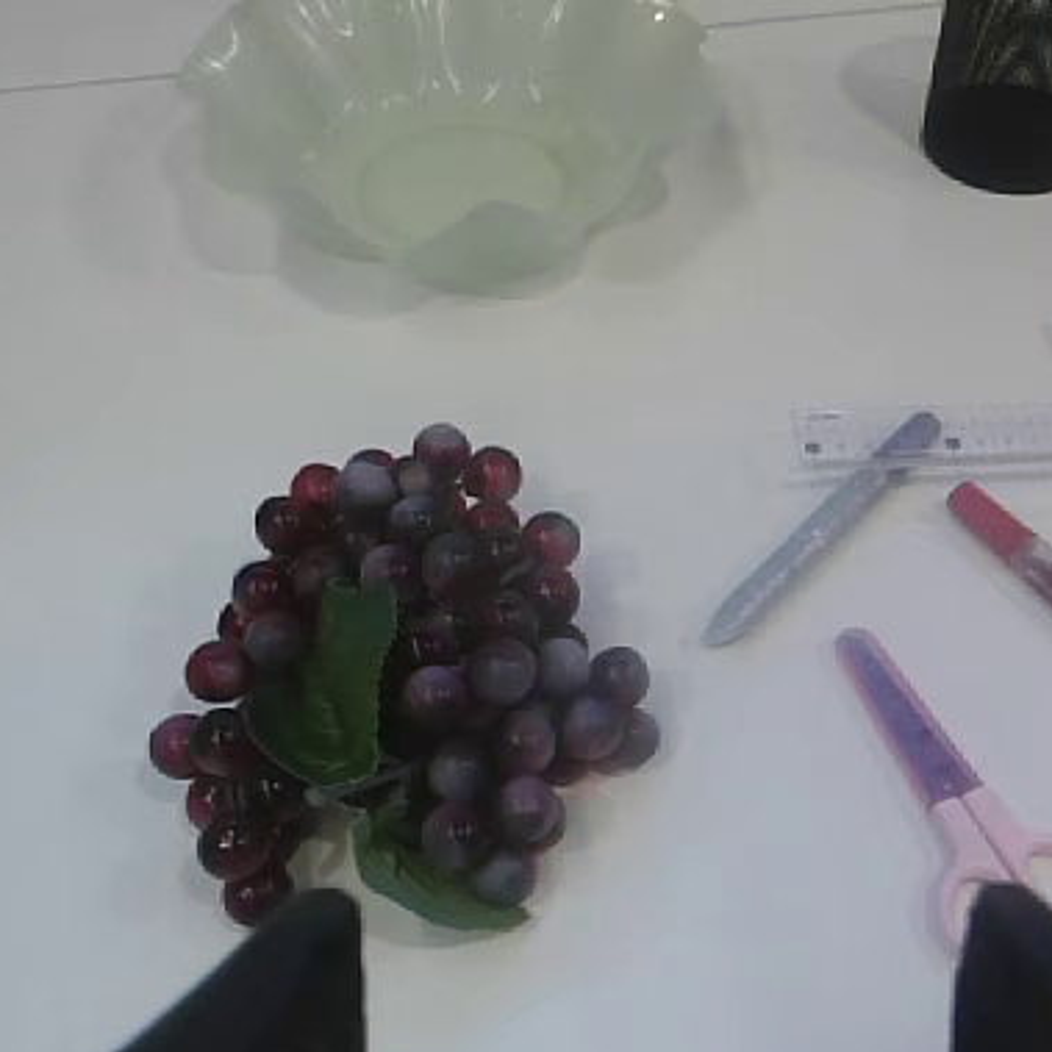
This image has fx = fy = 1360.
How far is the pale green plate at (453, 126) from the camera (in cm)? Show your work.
Physical span ≈ 19.8 cm
Edge pixels: (212, 147), (675, 147)
Apparent span = 675 - 212 = 463 px
Distance = focal length · physical span / apparent span = 1360 · 19.8 / 463 = 58.2 cm
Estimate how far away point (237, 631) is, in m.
0.416
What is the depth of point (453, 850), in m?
0.364
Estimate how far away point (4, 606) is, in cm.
45.5
